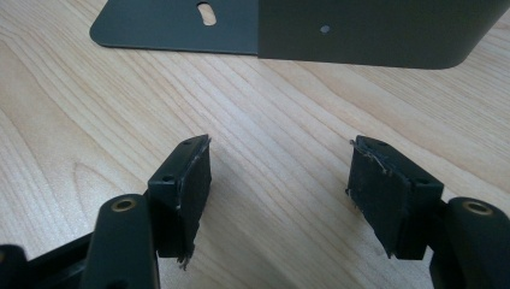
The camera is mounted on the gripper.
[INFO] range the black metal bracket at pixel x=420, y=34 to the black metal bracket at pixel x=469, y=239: 10.7 centimetres
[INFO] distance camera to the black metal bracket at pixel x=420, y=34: 12.5 centimetres
